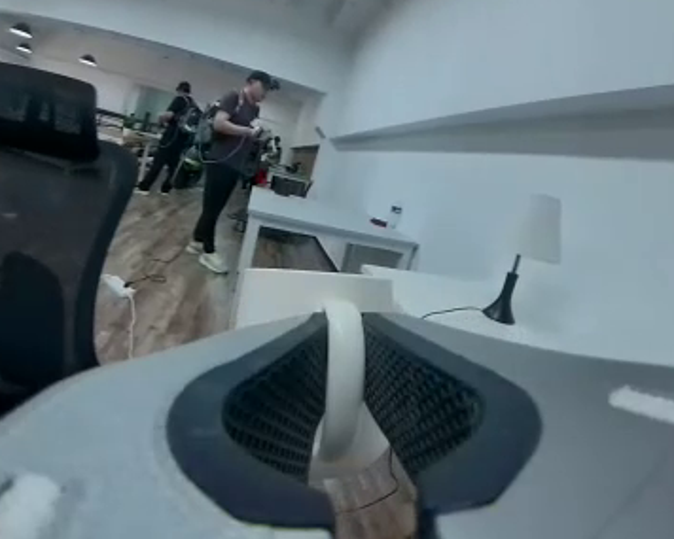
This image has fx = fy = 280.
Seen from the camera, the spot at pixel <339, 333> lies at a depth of 113 millimeters.
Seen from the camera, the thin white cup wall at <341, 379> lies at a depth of 114 millimeters.
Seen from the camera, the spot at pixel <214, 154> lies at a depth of 1971 millimeters.
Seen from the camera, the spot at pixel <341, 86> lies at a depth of 3386 millimeters.
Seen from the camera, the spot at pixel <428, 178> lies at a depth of 1622 millimeters.
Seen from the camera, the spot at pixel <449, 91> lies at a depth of 1210 millimeters.
